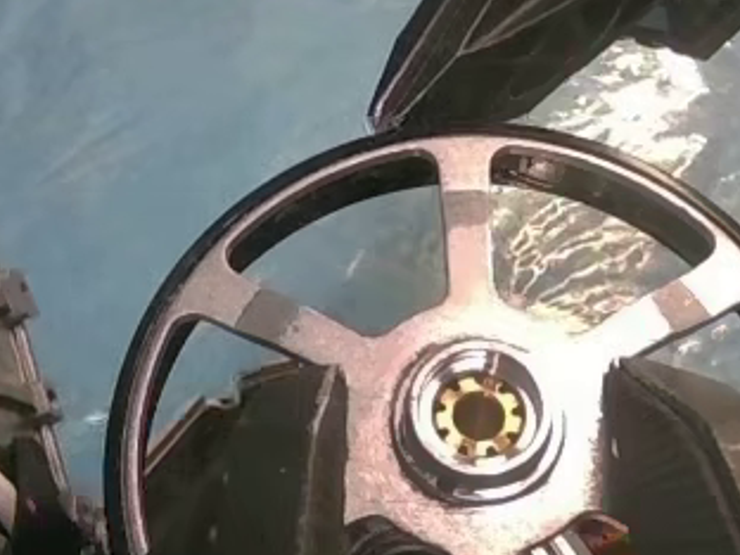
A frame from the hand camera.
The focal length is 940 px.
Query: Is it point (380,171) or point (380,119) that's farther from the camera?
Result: Point (380,119)
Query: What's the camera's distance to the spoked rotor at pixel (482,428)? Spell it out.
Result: Ten centimetres
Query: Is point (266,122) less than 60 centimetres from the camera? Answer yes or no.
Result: Yes
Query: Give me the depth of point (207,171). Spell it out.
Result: Twenty-seven centimetres
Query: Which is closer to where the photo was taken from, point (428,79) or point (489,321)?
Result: Point (489,321)
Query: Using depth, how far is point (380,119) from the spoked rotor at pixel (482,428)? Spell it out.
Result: Eight centimetres
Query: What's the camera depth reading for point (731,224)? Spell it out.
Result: Eleven centimetres
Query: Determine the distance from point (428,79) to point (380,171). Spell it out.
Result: Six centimetres
